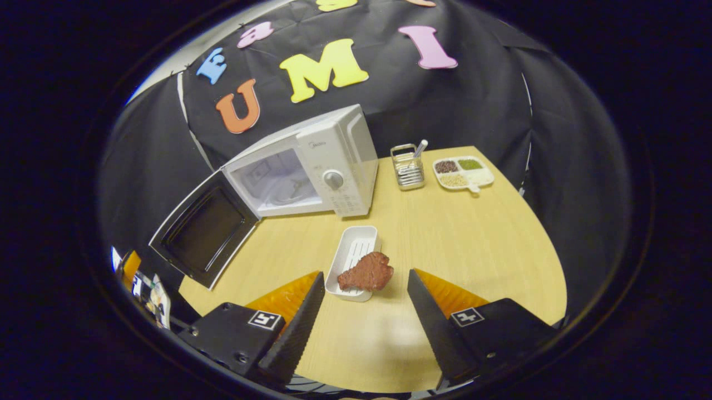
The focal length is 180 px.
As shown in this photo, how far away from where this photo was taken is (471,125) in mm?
595

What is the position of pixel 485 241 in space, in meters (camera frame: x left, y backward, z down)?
(-0.245, -0.275, 0.081)

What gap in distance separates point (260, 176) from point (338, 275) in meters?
0.483

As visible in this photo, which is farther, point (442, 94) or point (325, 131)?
point (442, 94)

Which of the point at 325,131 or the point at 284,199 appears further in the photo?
the point at 284,199

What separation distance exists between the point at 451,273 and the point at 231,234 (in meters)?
0.586

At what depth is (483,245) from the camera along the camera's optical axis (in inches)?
10.62

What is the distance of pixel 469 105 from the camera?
0.533 meters

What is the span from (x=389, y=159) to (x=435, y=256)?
48.5 cm

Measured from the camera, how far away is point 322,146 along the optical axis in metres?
0.308

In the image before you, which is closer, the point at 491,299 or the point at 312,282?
the point at 312,282

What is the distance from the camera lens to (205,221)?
0.368 m

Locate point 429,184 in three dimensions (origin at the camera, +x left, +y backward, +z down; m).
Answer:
(-0.200, -0.475, -0.065)

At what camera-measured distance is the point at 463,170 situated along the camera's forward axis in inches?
17.27

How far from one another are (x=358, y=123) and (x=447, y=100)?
0.455 m

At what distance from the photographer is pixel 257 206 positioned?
53.6cm

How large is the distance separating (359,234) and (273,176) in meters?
0.446

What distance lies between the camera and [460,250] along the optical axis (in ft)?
0.924

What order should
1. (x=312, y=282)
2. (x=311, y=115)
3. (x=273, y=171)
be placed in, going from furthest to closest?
(x=311, y=115), (x=273, y=171), (x=312, y=282)

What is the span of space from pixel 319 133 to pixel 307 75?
592 millimetres

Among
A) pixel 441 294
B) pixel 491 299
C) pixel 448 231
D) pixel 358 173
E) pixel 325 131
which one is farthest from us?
pixel 358 173

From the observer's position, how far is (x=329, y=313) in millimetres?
250

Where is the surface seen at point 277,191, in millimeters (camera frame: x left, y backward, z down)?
(285, -584, -50)
